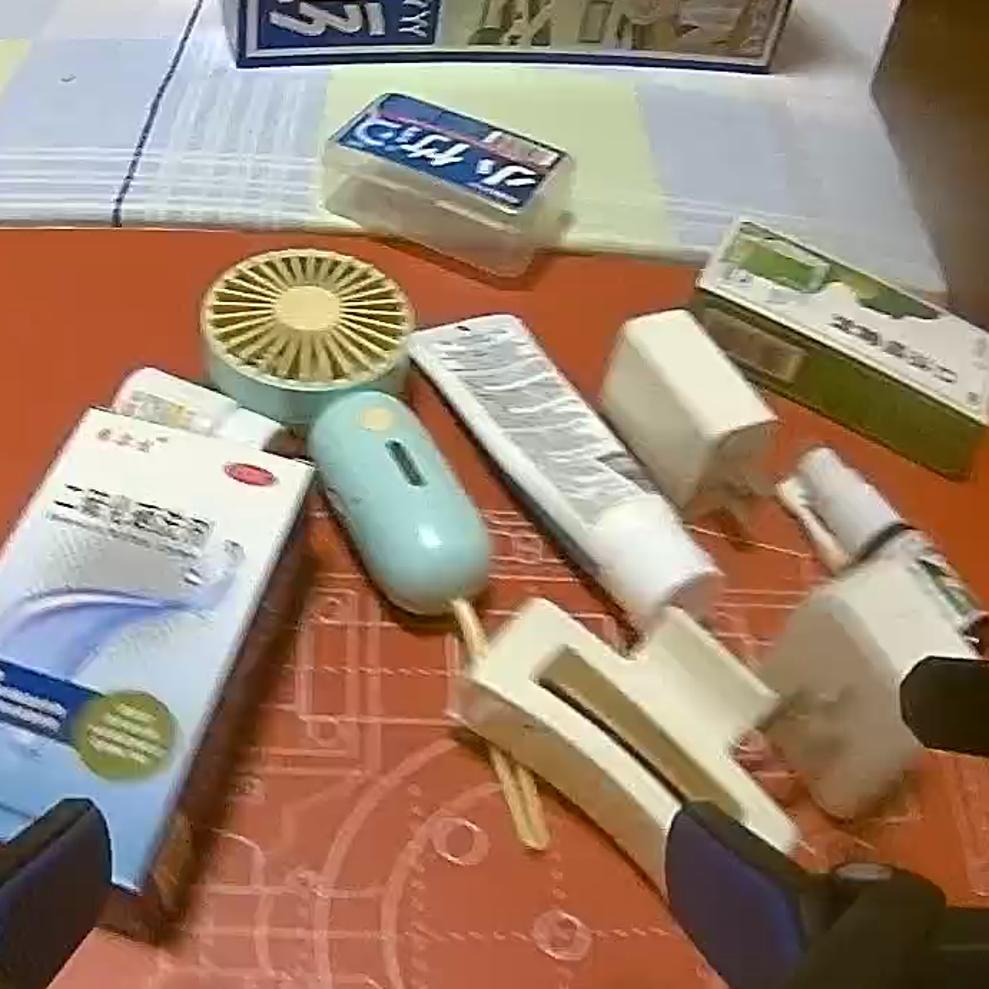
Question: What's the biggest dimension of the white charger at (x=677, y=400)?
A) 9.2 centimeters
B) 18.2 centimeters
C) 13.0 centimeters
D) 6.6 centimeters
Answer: D

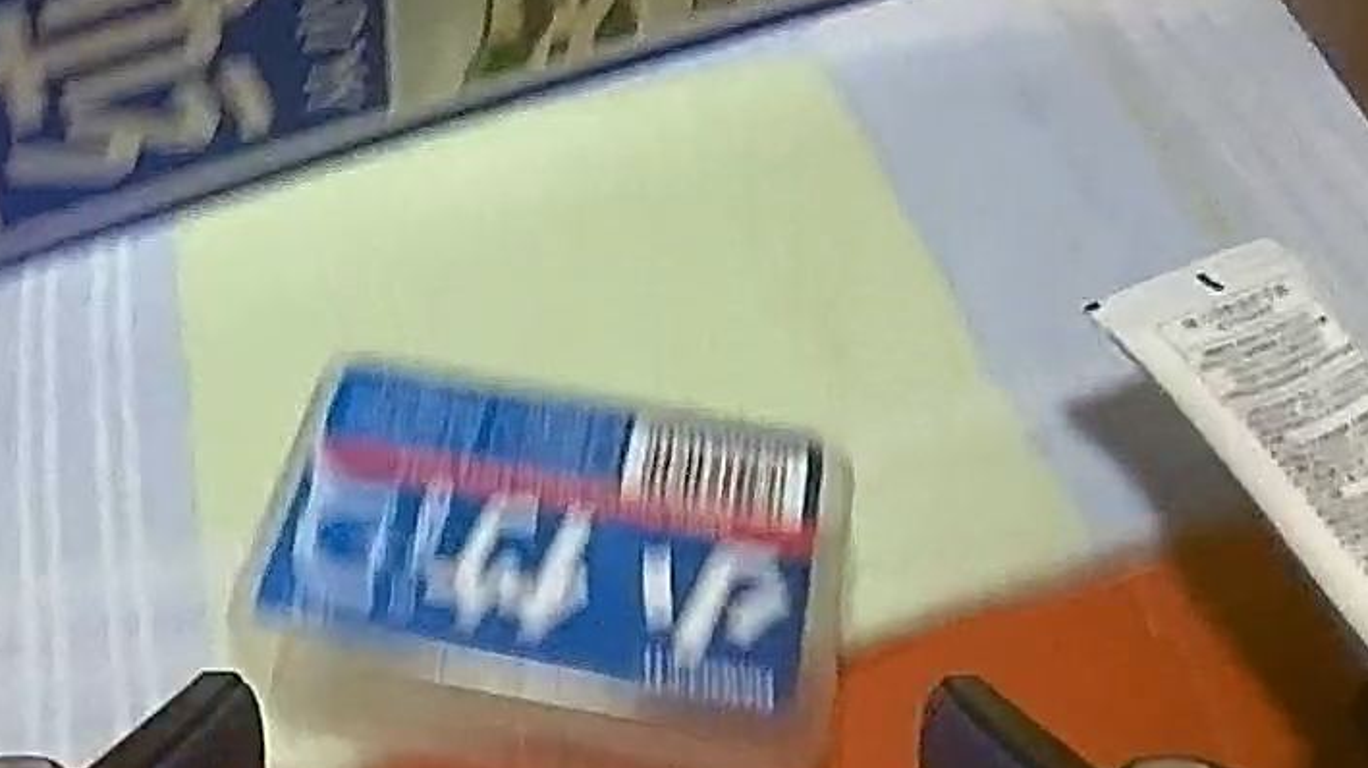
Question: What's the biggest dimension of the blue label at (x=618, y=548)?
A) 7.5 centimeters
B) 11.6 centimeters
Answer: A

